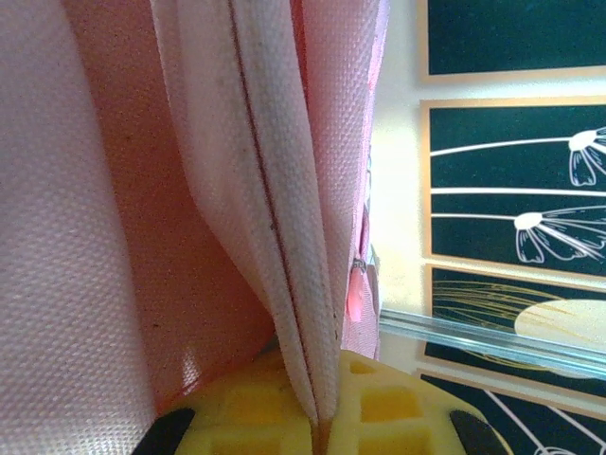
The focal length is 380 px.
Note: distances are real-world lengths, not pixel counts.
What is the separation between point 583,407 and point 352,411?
2.987 ft

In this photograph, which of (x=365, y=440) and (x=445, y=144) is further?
(x=445, y=144)

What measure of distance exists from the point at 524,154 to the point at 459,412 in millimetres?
480

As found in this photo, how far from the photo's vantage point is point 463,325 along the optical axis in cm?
83.8

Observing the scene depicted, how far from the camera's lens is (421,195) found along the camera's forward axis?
0.57 m

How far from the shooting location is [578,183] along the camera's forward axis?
46.2 cm

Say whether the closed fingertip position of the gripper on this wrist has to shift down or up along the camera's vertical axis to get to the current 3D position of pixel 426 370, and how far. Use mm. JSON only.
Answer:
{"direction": "down", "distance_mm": 279}

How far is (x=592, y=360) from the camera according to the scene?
743 mm

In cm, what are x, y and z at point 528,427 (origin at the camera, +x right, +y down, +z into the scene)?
(44.5, 38.7, 72.4)

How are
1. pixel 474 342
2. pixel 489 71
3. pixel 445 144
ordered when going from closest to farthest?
pixel 489 71 < pixel 445 144 < pixel 474 342

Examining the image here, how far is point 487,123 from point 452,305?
1.529 feet

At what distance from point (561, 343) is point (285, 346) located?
2.976ft

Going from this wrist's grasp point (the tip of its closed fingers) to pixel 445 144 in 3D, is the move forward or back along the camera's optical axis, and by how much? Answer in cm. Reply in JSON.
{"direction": "forward", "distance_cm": 39.0}

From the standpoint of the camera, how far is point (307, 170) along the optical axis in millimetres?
63

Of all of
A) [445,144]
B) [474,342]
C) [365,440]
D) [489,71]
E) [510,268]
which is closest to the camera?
[365,440]

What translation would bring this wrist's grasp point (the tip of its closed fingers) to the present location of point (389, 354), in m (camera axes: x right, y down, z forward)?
(0.205, 0.256, 0.778)

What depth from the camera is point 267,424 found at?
59mm

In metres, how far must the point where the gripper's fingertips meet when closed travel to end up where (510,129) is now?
0.45

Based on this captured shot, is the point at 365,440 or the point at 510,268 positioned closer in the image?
the point at 365,440

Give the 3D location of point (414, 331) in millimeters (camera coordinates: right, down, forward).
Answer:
(265, 238, 876)

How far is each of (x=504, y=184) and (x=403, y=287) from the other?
35.5 centimetres

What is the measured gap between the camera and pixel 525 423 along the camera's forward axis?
0.73 meters

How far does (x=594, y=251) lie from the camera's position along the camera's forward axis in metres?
0.54

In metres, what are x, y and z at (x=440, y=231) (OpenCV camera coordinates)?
(0.231, 0.003, 0.619)

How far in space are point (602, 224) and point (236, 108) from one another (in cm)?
60.4

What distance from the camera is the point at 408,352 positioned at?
866 millimetres

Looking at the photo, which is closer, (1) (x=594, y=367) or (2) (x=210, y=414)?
(2) (x=210, y=414)
